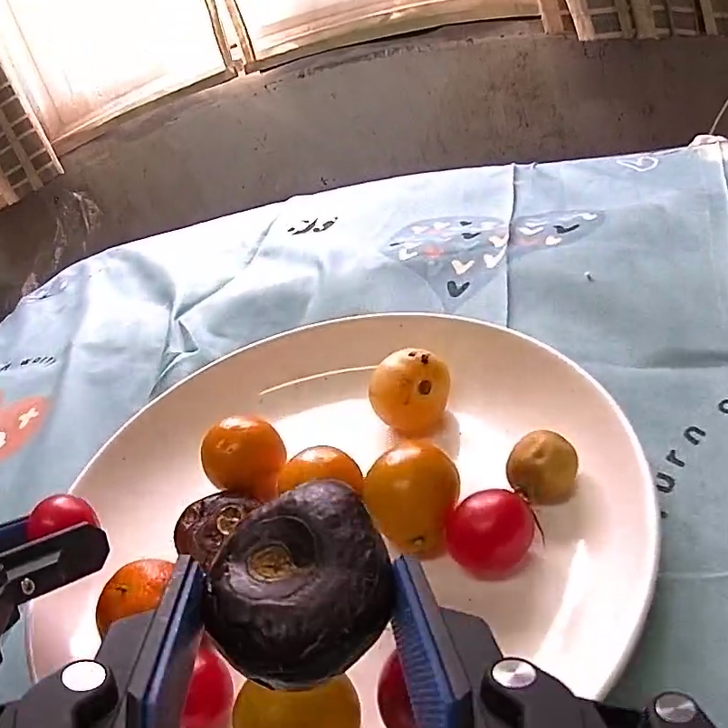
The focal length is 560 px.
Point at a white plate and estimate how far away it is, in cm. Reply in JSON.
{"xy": [572, 612], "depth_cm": 16.3}
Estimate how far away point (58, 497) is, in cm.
20.6
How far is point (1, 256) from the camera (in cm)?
128.5
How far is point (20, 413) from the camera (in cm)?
39.8
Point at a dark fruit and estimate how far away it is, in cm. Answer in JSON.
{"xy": [301, 588], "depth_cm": 11.1}
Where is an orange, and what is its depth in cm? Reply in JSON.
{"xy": [320, 461], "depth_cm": 21.6}
